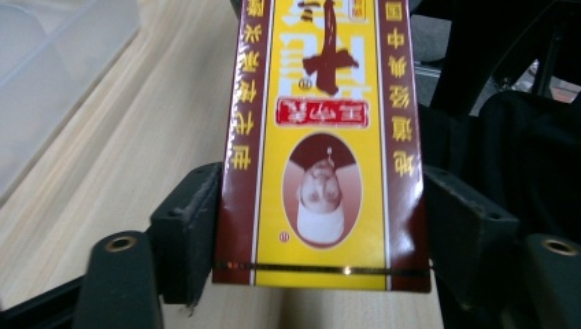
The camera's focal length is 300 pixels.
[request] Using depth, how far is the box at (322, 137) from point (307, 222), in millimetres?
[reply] 24
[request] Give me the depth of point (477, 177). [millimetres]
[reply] 270
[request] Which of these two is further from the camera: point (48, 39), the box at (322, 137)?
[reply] point (48, 39)
